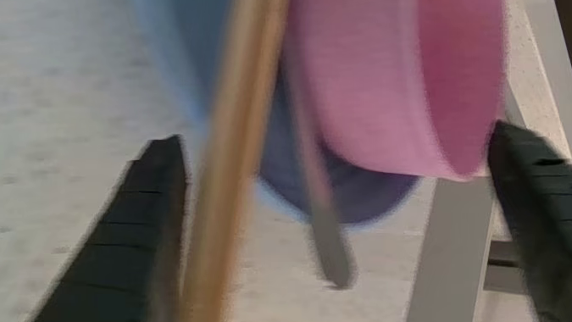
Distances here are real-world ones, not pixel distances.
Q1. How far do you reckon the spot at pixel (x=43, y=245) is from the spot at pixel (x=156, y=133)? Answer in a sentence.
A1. In the real scene, the spot at pixel (x=43, y=245) and the spot at pixel (x=156, y=133) are separated by 1.8 inches, point to point.

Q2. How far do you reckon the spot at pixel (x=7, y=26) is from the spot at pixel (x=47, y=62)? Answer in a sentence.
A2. In the real scene, the spot at pixel (x=7, y=26) and the spot at pixel (x=47, y=62) are separated by 0.5 inches, point to point.

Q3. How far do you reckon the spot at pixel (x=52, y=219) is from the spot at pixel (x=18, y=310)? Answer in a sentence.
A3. In the real scene, the spot at pixel (x=52, y=219) and the spot at pixel (x=18, y=310) are separated by 0.9 inches, point to point.

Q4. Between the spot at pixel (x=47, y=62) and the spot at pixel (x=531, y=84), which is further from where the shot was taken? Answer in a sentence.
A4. In this photo, of the spot at pixel (x=531, y=84) and the spot at pixel (x=47, y=62), the more distant one is the spot at pixel (x=531, y=84).

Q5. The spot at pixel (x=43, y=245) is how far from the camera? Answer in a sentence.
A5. From the viewpoint of this photo, the spot at pixel (x=43, y=245) is 5.3 inches away.

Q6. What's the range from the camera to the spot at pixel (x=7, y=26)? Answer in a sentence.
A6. The photo places the spot at pixel (x=7, y=26) at a depth of 5.0 inches.

